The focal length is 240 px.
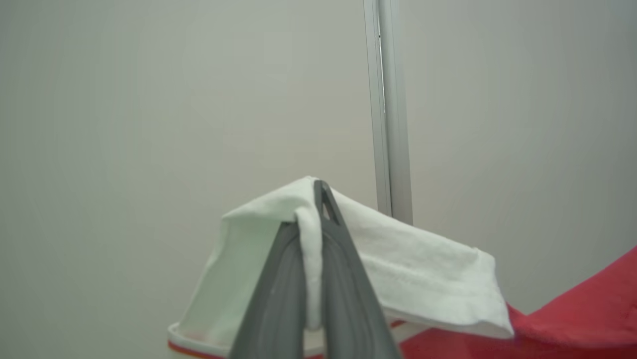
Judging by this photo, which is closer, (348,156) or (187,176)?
(187,176)

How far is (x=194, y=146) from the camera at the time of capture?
0.39 m

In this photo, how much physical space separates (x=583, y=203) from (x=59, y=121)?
1079 mm

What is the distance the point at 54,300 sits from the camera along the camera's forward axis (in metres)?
0.35

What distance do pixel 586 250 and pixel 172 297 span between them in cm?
92.1

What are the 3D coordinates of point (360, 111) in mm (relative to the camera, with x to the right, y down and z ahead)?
(77, -109, 454)

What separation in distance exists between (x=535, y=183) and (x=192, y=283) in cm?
72.9

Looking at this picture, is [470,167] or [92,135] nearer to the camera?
[92,135]

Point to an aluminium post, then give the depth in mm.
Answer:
[390, 109], 469 mm

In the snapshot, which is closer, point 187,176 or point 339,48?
point 187,176

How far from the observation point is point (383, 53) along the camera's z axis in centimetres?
46.6

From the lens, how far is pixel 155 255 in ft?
1.25

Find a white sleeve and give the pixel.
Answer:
(408, 269)

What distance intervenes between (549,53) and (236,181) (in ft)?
2.44

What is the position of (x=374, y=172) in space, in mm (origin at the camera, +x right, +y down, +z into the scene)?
(105, 3, 459)

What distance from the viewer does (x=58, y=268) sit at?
0.35m

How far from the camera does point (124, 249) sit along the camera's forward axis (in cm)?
37.1

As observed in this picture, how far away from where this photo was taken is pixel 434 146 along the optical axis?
486 mm

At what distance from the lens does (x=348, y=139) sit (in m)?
0.45
